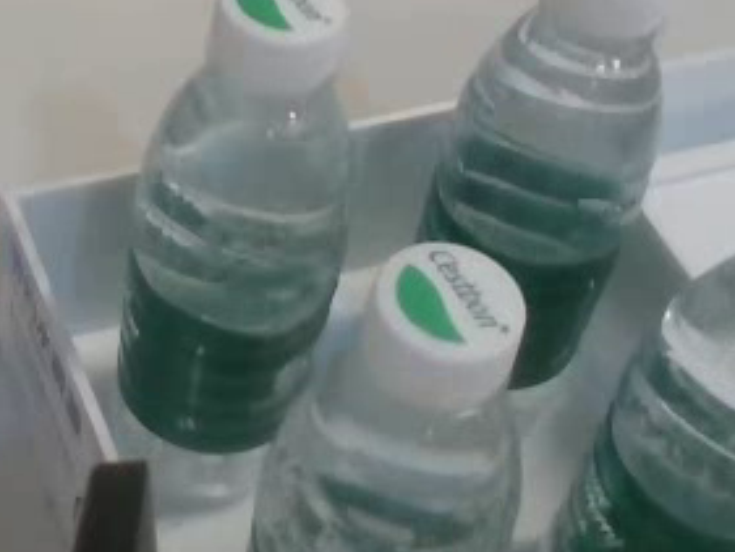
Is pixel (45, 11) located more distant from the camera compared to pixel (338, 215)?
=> Yes
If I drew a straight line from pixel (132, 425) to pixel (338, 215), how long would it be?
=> 105 mm
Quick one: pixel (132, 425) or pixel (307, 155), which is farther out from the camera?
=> Pixel (132, 425)
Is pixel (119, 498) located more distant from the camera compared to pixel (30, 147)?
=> No
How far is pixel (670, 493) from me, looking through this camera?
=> 410 mm
